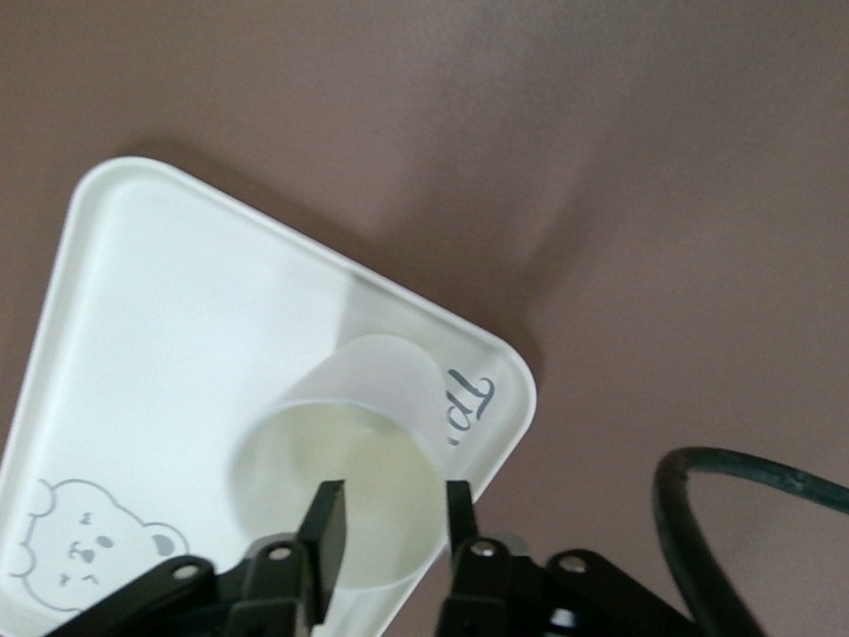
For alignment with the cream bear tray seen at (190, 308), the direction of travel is left.
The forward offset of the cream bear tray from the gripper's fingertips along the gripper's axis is 8.1 cm.
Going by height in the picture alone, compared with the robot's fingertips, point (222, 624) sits lower.
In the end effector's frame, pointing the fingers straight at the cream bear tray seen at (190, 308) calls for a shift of 9.8 cm to the left and 5.6 cm up.
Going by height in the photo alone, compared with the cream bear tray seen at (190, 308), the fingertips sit lower.
